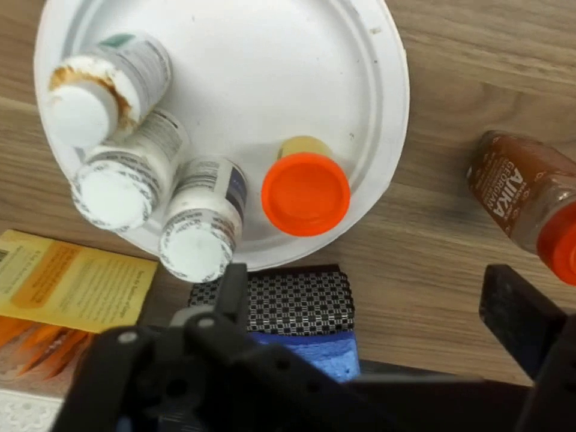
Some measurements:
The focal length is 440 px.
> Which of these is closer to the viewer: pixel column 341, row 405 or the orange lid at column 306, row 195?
pixel column 341, row 405
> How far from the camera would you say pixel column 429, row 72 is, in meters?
0.271 meters from the camera.
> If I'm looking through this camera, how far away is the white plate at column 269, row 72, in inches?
10.5 inches, roughly.
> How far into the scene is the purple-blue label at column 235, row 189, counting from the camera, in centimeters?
Approximately 26.9 centimeters.
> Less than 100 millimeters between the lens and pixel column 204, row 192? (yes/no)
no
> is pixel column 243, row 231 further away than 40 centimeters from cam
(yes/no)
no
